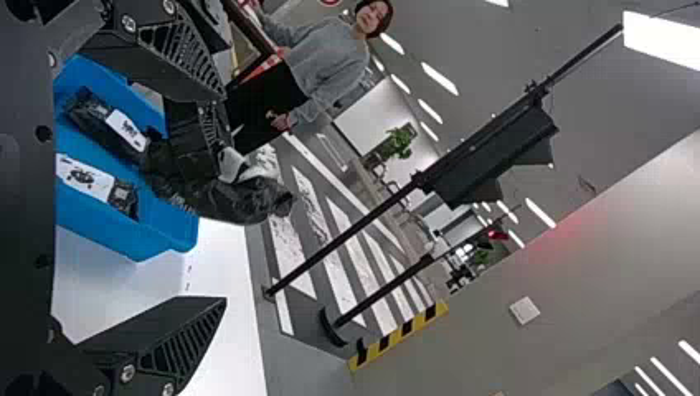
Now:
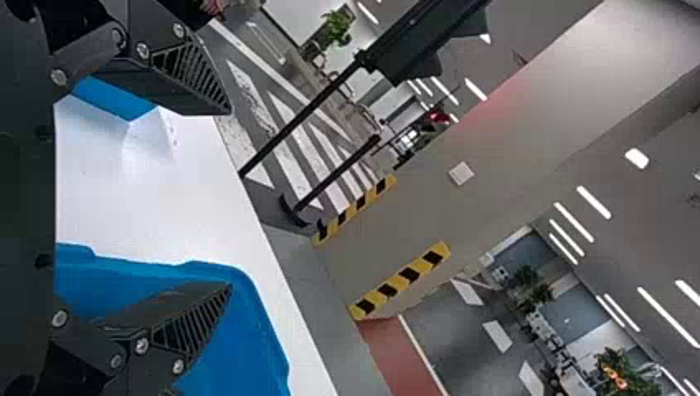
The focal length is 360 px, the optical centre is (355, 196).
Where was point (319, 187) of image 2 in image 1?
[365, 302]
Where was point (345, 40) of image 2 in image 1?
[406, 153]
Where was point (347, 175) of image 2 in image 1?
[397, 292]
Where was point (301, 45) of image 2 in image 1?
[364, 155]
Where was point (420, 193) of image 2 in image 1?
[475, 327]
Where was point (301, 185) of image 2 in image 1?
[346, 298]
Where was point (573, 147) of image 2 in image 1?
[668, 297]
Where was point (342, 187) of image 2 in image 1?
[390, 304]
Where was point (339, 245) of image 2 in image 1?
[379, 374]
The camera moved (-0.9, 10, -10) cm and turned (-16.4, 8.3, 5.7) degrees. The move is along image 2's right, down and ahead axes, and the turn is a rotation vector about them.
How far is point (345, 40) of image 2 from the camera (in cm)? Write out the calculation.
Same point in image 1: (406, 153)
Lens distortion: small
Corrected for the turn = (406, 153) rotated by (16.4, -8.3, -5.7) degrees = (345, 40)
Shift in x = 345 - 345 = 0 px, too small to triangulate
Estimated depth: about 924.2 cm
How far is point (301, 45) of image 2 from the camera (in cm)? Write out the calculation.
Same point in image 1: (364, 155)
Lens distortion: small
Corrected for the turn = (364, 155) rotated by (16.4, -8.3, -5.7) degrees = (300, 45)
Shift in x = 300 - 301 = -1 px, too small to triangulate
Estimated depth: about 939.1 cm
